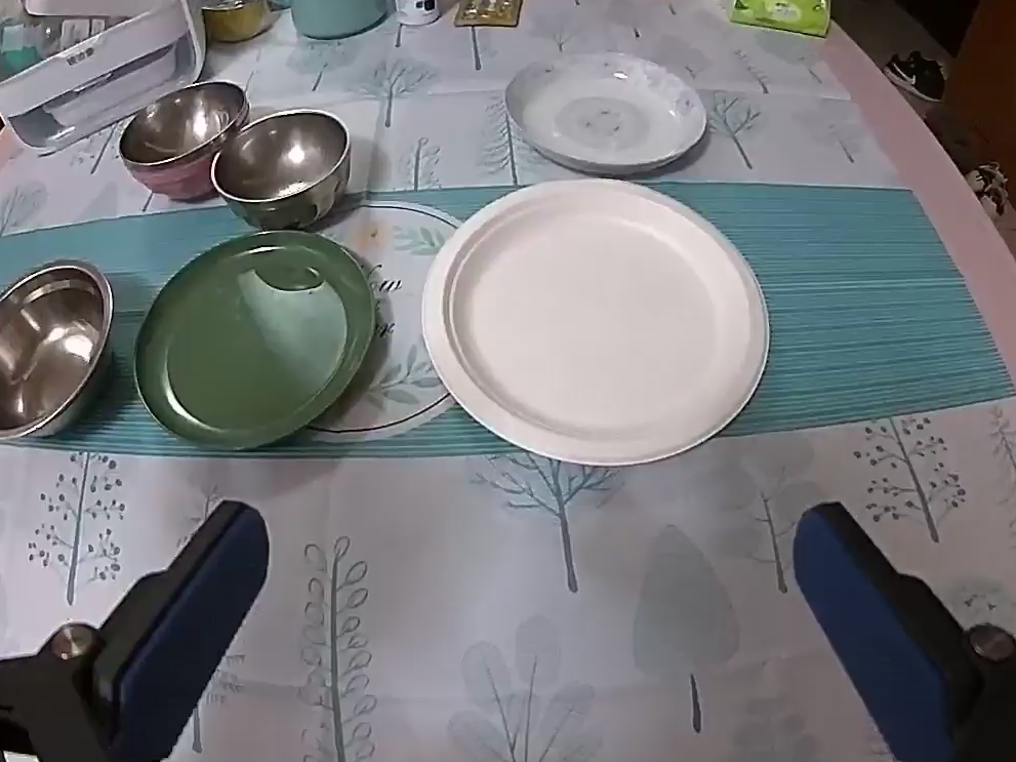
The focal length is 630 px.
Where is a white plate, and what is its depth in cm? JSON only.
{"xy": [594, 323], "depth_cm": 41.0}
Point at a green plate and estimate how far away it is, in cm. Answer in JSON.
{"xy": [258, 332], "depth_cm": 40.0}
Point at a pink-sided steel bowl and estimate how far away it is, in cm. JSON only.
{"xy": [172, 143], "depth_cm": 47.1}
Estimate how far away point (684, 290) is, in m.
0.427
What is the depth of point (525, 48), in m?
0.623
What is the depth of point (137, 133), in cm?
45.0
